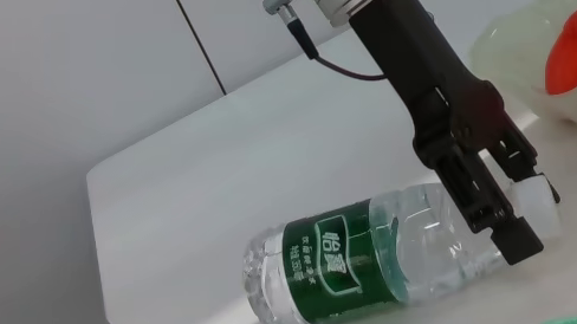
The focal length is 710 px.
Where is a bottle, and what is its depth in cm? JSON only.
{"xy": [400, 247], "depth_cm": 38.2}
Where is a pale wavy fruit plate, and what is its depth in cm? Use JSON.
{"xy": [510, 52], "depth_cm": 58.5}
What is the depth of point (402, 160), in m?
0.573
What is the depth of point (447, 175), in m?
0.360
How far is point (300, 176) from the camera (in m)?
0.621
